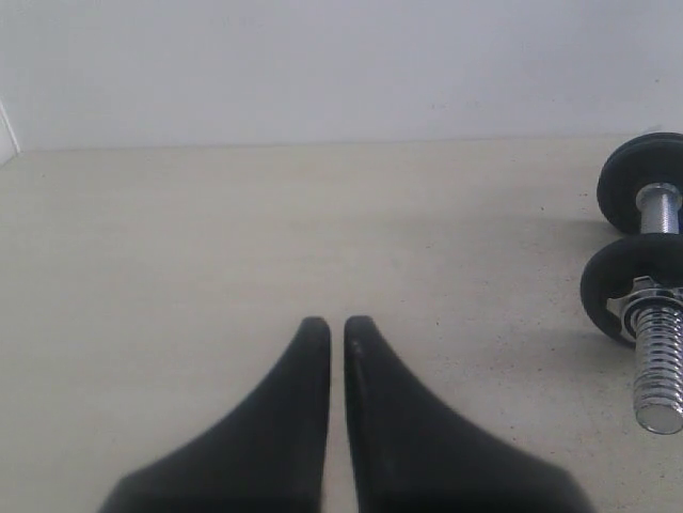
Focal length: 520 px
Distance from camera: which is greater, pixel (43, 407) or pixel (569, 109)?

pixel (569, 109)

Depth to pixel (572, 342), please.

13.9 in

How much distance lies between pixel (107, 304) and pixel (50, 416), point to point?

4.1 in

